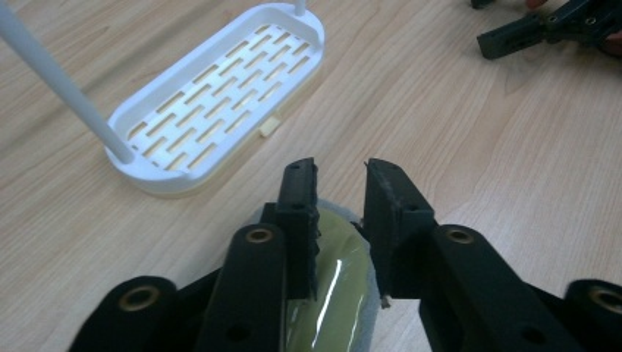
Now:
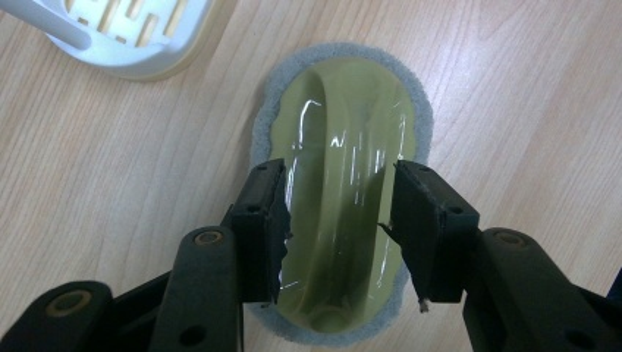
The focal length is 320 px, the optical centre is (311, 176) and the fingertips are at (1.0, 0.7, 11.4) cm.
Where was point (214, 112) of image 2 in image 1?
[205, 232]
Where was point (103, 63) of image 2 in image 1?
[135, 175]
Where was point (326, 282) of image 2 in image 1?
out of view
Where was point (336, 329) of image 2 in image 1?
out of view
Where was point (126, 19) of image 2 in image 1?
[165, 152]
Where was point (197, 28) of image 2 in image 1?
[213, 167]
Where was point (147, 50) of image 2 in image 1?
[171, 173]
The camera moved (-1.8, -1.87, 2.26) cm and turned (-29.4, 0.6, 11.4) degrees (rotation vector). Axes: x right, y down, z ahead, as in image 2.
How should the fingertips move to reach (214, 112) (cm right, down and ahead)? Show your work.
In image 1: (205, 232)
Lens distortion: small
Corrected for the turn = (205, 232) rotated by (29.4, -0.6, -11.4) degrees = (195, 86)
Disparity in y = 86 - 112 = -26 px
Pixels from centre = 86 - 176 = -90 px
Depth = (focal length * move down - pixels from centre * move ahead) / disparity = (320 * (-1.87) - (-90) * 2.26) / (-26) = (-598.4 - (-203.4)) / (-26) = -395 / (-26) = 15.2 cm
Right of the camera = (x - centre x) * depth / focal length = (214 - 311) * 15.2 / 320 = -4.6 cm
Down from the camera = (y - centre y) * depth / focal length = (112 - 176) * 15.2 / 320 = -3.0 cm
Offset = (right, down, depth) - fingertips = (-4.6, -3.0, 15.2) - (1.0, 0.7, 11.4) = (-5.6, -3.7, 3.8) cm
Between the fingers? no
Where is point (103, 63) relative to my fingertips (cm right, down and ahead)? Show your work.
In image 1: (135, 175)
Lens distortion: small, but the shift is too small to rely on once the turn is undone
Depth ~ 12.9 cm
Right of the camera = (x - centre x) * depth / focal length = (103 - 311) * 12.9 / 320 = -8.4 cm
Down from the camera = (y - centre y) * depth / focal length = (63 - 176) * 12.9 / 320 = -4.6 cm
Offset = (right, down, depth) - fingertips = (-8.4, -4.6, 12.9) - (1.0, 0.7, 11.4) = (-9.4, -5.3, 1.5) cm
Between the fingers? no
